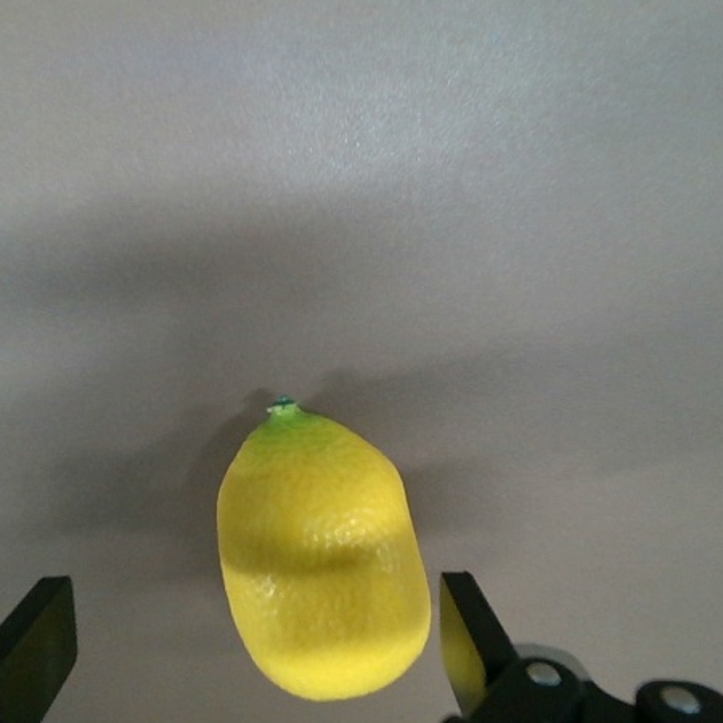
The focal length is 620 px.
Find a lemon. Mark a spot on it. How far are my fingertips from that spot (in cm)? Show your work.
Where the fingertips would meet: pixel (258, 582), depth ~ 16.4 cm
Lemon: pixel (325, 582), depth ~ 16.0 cm
Forward = object depth - fingertip depth = 16.0 - 16.4 = -0.4 cm
Right of the fingertips ~ 1.8 cm
Down from the fingertips ~ -0.1 cm
Straight-line distance = sqrt(forward**2 + right**2 + down**2) = sqrt((-0.4)**2 + 1.8**2 + (-0.1)**2) = 1.8 cm
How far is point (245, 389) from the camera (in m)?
0.209
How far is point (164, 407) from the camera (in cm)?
21.1
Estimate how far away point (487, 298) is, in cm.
20.1
